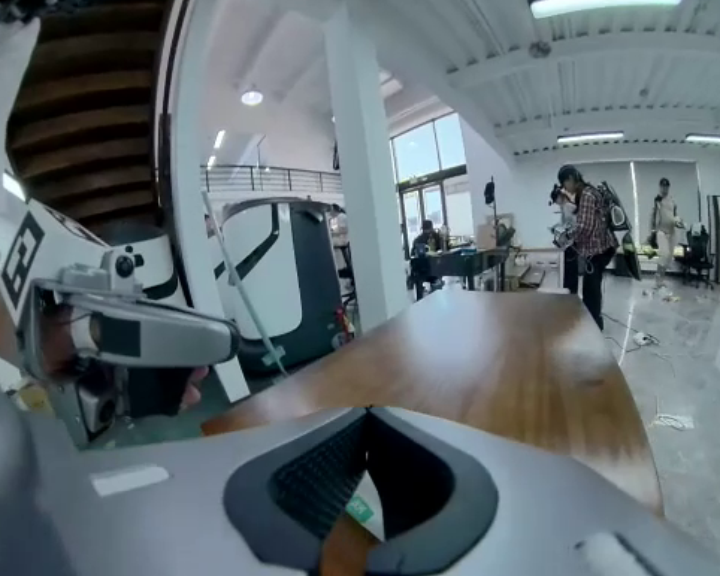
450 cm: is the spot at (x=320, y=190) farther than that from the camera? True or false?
true
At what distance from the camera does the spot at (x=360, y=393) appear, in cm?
36.8
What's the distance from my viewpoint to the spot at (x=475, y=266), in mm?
1388
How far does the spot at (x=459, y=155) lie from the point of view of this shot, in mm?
5482
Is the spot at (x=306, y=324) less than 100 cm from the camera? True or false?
false
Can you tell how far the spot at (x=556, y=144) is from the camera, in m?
3.262
